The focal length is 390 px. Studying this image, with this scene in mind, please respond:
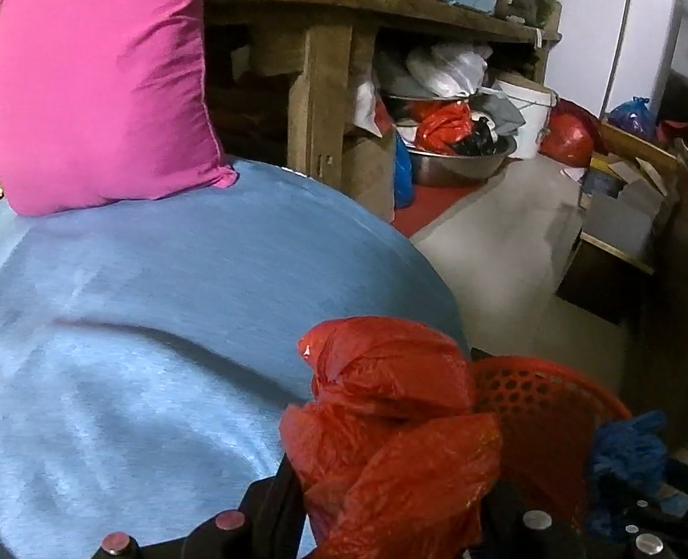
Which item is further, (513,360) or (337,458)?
(513,360)

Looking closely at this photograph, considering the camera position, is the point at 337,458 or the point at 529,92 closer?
the point at 337,458

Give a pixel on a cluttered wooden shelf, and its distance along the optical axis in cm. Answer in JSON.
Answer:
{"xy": [329, 71], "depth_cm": 56.4}

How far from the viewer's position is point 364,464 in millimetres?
85

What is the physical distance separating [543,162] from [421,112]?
0.86 meters

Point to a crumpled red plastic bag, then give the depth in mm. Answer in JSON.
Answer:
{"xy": [392, 458], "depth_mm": 81}

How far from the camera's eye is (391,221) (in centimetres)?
114.0

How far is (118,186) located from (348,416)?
0.40 metres

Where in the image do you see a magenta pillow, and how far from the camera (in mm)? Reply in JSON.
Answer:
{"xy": [101, 78], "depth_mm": 285}

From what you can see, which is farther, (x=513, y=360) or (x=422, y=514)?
(x=513, y=360)

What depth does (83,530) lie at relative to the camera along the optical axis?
0.14 meters

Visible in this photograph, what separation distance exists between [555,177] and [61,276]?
1.80 meters

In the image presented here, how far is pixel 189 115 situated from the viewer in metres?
0.34

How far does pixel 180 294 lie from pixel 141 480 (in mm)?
147

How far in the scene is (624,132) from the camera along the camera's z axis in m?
1.47

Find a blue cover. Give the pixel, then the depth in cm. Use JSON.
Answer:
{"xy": [94, 357], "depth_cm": 22.7}

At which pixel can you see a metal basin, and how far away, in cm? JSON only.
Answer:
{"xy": [462, 160], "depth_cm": 121.7}

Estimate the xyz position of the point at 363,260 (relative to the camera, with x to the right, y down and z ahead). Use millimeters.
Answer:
(17, -17, 337)

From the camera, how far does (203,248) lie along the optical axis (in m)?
0.33

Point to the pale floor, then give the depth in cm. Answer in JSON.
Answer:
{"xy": [512, 243], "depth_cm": 109.5}

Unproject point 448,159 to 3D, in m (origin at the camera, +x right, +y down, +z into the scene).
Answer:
(0.333, -0.407, 1.212)

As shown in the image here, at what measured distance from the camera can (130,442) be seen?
190 mm

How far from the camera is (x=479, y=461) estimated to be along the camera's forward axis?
8.2cm
